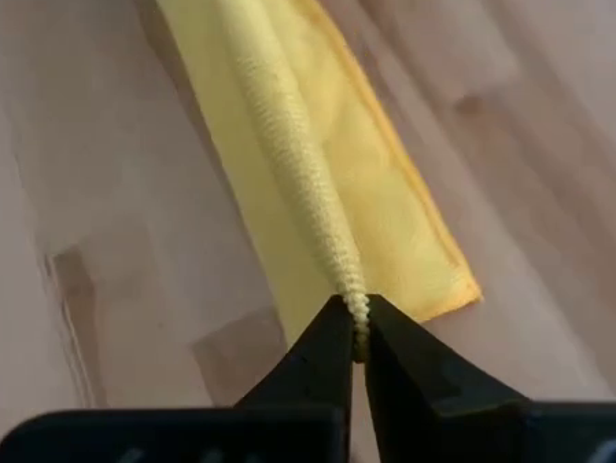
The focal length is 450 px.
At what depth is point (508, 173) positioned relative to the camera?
0.17 metres

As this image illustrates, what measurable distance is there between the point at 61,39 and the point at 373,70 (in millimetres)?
160

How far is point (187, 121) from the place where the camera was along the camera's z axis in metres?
0.20

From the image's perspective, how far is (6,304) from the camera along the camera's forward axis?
7.43 inches

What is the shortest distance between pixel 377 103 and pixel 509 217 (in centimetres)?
7.0

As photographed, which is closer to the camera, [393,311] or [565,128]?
[393,311]

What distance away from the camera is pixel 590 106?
0.18 meters

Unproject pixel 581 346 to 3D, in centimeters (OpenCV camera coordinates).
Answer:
(9.6, 4.1, 15.2)

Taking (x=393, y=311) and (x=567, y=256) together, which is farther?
(x=567, y=256)

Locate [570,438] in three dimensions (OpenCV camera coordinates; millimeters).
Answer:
(21, 16, 34)

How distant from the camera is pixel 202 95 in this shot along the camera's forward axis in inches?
7.94

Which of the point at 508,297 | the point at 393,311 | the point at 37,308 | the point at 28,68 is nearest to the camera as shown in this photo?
the point at 393,311

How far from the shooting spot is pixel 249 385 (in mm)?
165

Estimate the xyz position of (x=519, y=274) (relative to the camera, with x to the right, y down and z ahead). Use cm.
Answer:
(7.8, 1.6, 16.2)

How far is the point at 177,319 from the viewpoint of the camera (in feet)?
0.58

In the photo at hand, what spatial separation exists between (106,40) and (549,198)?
0.713 feet

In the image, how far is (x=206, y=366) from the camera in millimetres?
169

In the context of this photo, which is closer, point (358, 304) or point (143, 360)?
point (358, 304)

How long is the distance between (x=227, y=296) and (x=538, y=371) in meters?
0.12

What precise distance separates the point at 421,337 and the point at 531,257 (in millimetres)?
106

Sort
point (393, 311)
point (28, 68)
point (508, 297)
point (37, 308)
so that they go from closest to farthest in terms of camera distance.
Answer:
point (393, 311) → point (508, 297) → point (37, 308) → point (28, 68)

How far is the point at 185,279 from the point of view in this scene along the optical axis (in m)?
0.18

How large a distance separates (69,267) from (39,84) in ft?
0.32
